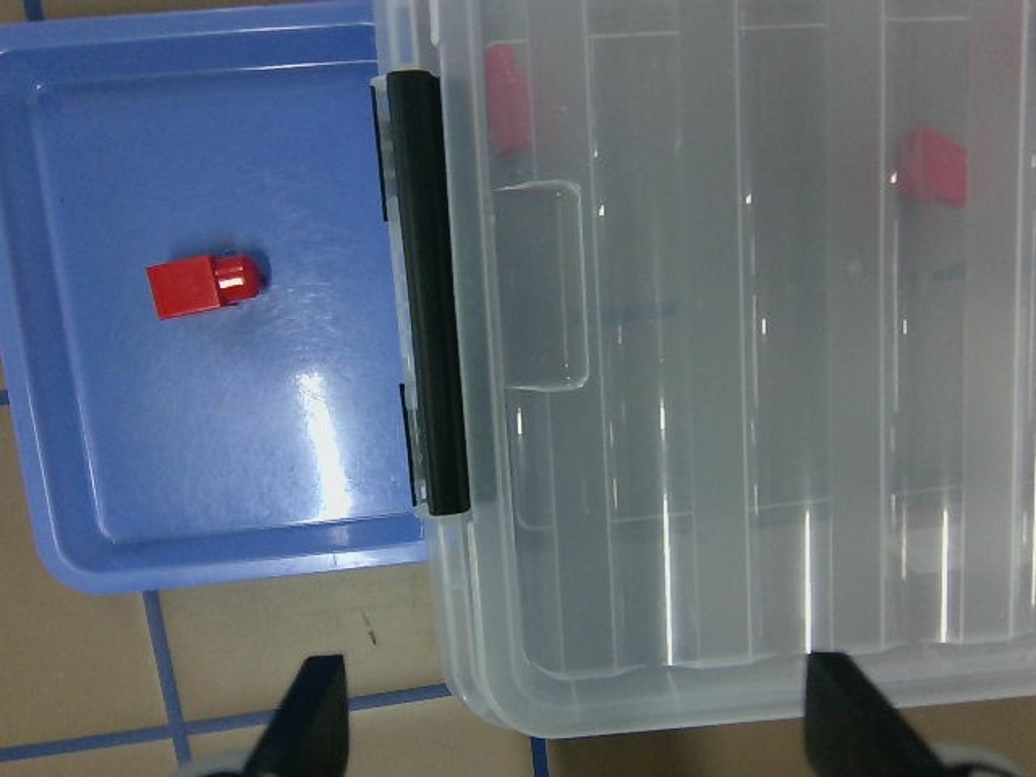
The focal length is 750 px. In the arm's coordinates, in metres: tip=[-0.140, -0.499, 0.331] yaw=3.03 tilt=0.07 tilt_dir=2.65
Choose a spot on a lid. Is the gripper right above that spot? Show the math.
Lid: pixel (224, 444)
Spot straight below the gripper: (510, 415)
Gap right in the picture ≈ -0.182 m
Gap up in the picture ≈ -0.014 m
Picture right, in the arm's axes = (cos(yaw), sin(yaw)) = (cos(3.03), sin(3.03)) = (-0.994, 0.111)
Picture up, in the arm's axes = (-sin(yaw), cos(yaw)) = (-0.111, -0.994)
Move = gap right × picture right + gap up × picture up = -0.182 × (-0.994, 0.111) + (-0.014) × (-0.111, -0.994) = (0.182, -0.006) m
Goal = tip + move = (-0.140, -0.499) + (0.182, -0.006) = (0.042, -0.505) m
Length of the move = √(0.182² + (-0.006)²) = 0.182 m
Lined up (within 0.02 m)? 0.182 ≥ 0.02, so no
